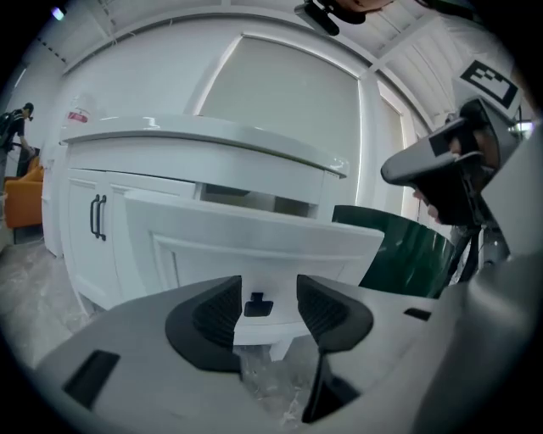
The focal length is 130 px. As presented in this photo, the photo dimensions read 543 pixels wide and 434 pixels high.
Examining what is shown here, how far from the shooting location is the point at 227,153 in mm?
253

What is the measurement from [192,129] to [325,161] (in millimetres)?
320

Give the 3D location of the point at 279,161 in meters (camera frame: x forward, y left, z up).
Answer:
(0.280, -0.018, 0.128)

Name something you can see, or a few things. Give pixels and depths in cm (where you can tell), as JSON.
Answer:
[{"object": "small dark handle", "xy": [257, 304]}, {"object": "dark green bin", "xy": [406, 245]}, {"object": "counter", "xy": [211, 140], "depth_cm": 24.0}]

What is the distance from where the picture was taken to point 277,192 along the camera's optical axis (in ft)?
0.95

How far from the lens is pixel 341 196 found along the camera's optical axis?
1.07m

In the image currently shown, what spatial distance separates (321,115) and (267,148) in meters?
1.13

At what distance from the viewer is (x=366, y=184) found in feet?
3.40

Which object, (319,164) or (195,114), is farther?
(195,114)

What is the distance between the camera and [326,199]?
316mm

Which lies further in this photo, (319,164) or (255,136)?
(319,164)

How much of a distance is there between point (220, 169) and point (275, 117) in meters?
0.93

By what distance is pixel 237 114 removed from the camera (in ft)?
2.64

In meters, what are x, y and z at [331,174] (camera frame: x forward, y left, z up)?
(0.311, -0.157, 0.113)

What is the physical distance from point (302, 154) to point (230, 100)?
39.50 inches

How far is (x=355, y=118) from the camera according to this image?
3.358 ft

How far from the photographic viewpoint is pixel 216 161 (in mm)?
250
